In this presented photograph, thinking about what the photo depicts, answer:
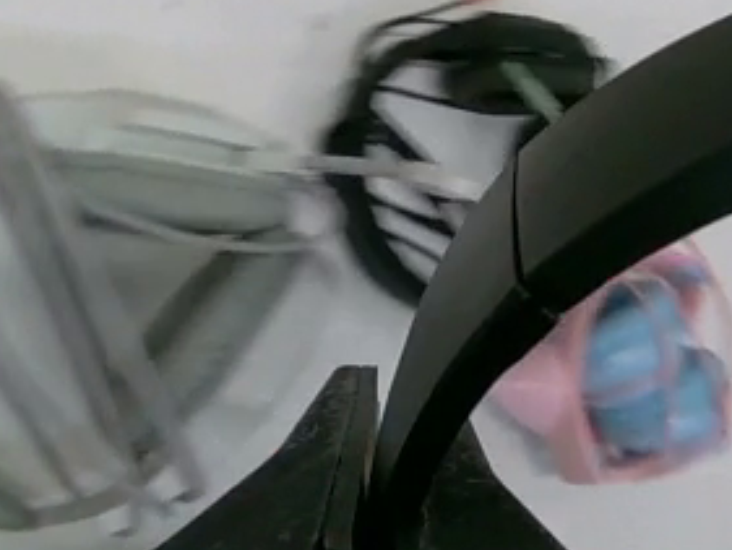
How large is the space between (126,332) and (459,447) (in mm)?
307

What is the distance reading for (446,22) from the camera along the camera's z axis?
0.542m

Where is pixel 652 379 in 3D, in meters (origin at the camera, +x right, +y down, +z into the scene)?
(0.158, 0.057, 0.554)

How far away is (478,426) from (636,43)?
292 millimetres

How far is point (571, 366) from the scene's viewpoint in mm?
546

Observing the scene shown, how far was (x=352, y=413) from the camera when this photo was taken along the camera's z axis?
0.124 metres

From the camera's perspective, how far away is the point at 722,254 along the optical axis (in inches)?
27.87

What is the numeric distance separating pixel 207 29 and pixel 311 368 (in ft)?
0.584

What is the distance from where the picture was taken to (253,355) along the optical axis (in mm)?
407

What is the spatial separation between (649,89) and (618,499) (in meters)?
0.581

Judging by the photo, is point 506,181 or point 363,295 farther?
point 363,295

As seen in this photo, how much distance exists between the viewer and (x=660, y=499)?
0.648 metres

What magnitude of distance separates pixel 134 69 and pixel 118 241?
11.6cm

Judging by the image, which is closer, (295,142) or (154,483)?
(154,483)

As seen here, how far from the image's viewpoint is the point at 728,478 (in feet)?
2.242

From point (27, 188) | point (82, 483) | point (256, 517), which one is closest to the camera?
point (256, 517)

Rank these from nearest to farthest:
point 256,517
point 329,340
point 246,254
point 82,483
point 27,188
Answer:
point 256,517, point 27,188, point 246,254, point 82,483, point 329,340

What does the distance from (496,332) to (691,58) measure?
2.8 centimetres

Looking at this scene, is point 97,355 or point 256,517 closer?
point 256,517

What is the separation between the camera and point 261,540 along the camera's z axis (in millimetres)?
87

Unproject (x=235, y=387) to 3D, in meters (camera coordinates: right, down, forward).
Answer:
(-0.050, 0.044, 0.405)

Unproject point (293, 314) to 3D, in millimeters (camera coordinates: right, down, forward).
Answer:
(-29, 16, 418)

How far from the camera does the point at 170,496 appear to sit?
0.417 metres
